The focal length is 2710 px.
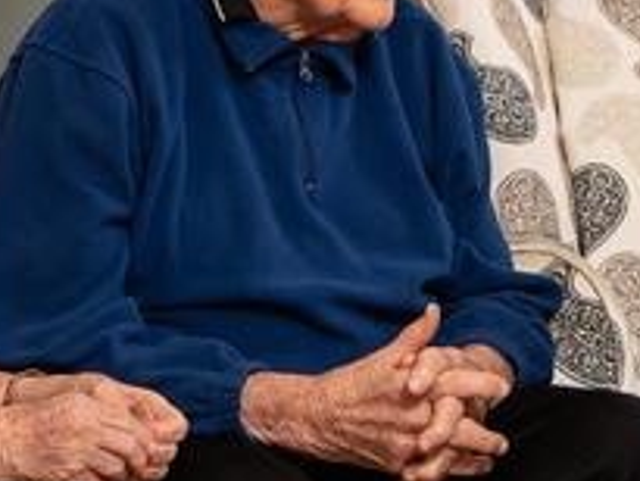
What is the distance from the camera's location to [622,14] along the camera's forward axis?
3.54m

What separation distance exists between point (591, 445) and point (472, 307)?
243mm

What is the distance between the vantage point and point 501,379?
8.82 feet

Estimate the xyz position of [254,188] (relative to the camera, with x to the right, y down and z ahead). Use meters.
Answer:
(-0.07, -0.05, 2.74)

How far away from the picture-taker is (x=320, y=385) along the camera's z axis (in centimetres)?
259

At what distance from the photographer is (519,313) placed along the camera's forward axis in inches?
113

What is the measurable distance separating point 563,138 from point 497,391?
86 cm

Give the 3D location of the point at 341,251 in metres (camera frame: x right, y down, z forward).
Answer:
(0.02, 0.01, 2.77)

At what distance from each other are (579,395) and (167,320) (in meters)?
0.43

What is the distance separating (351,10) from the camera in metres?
2.78

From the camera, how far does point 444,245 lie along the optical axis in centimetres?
286

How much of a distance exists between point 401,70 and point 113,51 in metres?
0.37

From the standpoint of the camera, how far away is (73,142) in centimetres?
267

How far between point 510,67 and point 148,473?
115 cm

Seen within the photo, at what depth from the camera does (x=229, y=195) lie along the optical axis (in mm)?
2740

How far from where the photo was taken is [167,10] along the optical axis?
2764 mm

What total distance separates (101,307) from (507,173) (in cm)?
88

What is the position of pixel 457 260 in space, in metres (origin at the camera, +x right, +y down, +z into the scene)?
(0.15, 0.02, 2.90)
